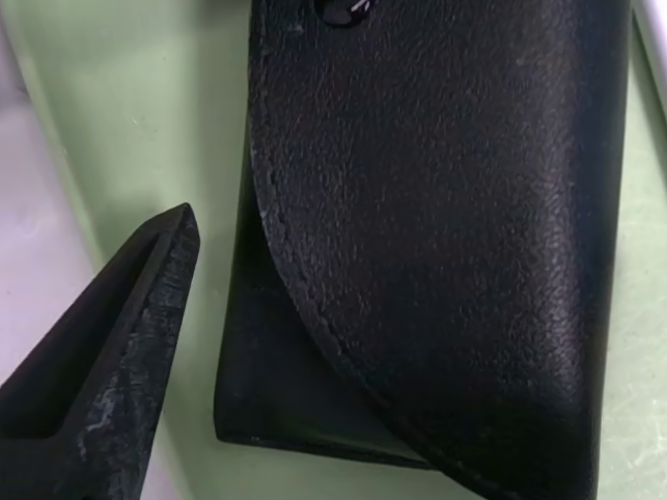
<question>Give the depth of the tray @ [148, 67] relative to the camera.
1: 0.046 meters 2: 0.084 meters 3: 0.283 meters 4: 0.155 meters</question>
<answer>4</answer>
<question>Estimate the distance from the camera to pixel [80, 281].
1: 0.153 meters 2: 0.089 meters</question>
<answer>1</answer>
<question>Which is more close to camera, pixel [499, 140] or pixel [179, 142]?
1: pixel [499, 140] 2: pixel [179, 142]</question>
<answer>1</answer>
